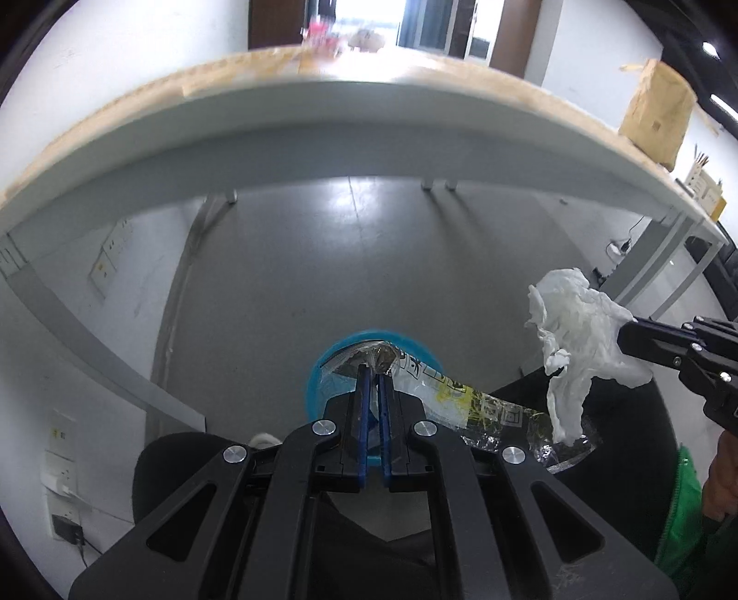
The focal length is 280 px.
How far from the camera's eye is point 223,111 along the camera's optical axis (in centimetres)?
9.2

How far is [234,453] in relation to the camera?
0.067 meters

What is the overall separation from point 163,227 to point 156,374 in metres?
0.498

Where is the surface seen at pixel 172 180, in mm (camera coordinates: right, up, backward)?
(-108, 68, -115)

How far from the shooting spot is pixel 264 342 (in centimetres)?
83.4

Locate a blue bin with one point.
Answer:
(313, 382)

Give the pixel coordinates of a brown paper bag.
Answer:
(655, 119)

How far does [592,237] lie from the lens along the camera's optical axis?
145.3 cm

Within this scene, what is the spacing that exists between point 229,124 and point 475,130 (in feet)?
0.408

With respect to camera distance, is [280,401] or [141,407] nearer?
[141,407]

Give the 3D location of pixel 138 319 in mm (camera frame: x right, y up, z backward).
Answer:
(-673, -36, -613)

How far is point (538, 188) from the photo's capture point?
17.8 cm

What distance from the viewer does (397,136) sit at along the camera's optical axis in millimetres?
125

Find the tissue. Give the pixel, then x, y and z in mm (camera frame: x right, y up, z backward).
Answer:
(577, 337), at (141, -21, -158)

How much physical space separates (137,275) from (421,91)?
87.1cm

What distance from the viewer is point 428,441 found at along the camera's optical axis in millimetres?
75

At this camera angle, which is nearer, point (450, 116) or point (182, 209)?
point (450, 116)

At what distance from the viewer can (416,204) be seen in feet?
4.429

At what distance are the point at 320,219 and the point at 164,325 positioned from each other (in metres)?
0.787

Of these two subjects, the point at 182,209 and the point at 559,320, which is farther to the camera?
the point at 182,209
